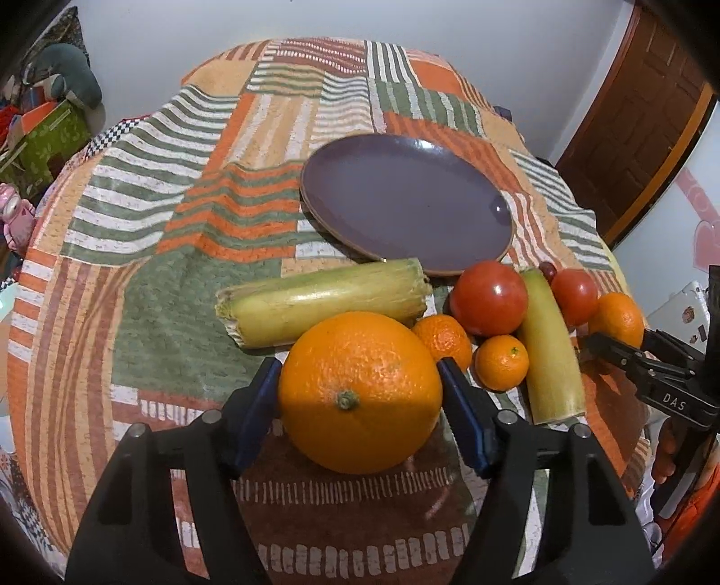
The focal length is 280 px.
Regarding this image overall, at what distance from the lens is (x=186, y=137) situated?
238mm

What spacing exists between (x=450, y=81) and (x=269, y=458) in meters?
0.68

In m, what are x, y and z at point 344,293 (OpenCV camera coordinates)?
(-0.008, 0.001, 0.135)

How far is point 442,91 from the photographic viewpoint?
41.6 centimetres

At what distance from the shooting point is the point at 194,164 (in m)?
0.23

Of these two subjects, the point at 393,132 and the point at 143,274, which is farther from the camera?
the point at 393,132

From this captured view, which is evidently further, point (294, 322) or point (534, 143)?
point (534, 143)

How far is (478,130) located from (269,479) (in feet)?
1.79

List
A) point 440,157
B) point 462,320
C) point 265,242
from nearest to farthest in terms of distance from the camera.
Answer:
point 462,320 → point 265,242 → point 440,157

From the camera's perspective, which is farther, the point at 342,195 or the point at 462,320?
the point at 342,195

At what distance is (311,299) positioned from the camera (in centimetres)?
13.2

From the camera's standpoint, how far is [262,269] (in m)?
0.17

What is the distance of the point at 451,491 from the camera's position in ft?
0.34

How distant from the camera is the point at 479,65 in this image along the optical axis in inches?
40.36

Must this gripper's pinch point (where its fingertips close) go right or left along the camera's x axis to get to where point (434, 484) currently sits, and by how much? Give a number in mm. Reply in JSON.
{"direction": "right", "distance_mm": 35}

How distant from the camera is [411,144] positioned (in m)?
0.27

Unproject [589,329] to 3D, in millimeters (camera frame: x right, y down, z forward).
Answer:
(183, 31, 164)

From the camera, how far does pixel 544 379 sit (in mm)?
129

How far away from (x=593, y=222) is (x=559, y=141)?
202.4 cm

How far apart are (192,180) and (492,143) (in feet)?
1.35

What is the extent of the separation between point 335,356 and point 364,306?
0.05 metres

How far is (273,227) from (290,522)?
0.19 meters

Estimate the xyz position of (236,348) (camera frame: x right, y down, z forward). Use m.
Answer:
(-0.069, 0.032, 0.138)

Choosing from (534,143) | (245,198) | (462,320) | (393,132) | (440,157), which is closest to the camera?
(462,320)

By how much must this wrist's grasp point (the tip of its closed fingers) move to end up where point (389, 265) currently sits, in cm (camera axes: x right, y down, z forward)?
(1.5, -4.8, 1.8)

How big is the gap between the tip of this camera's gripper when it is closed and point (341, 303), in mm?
30

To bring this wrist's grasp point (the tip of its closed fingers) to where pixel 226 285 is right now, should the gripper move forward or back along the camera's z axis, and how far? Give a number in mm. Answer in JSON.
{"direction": "forward", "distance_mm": 29}
